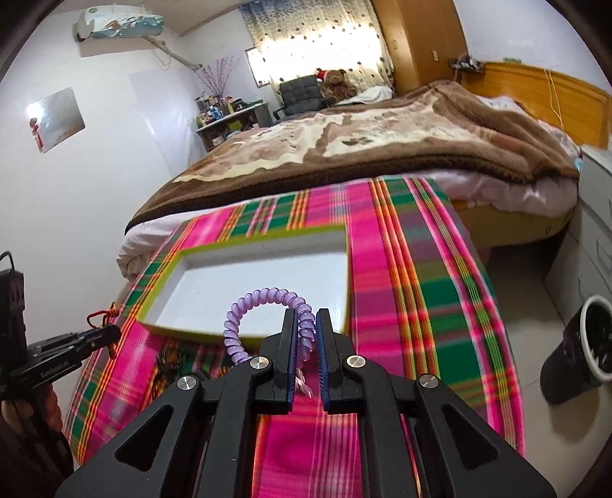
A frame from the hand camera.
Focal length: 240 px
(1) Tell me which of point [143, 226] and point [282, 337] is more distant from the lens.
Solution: point [143, 226]
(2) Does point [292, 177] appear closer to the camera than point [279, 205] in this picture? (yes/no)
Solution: No
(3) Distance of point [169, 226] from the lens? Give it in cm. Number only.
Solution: 66.0
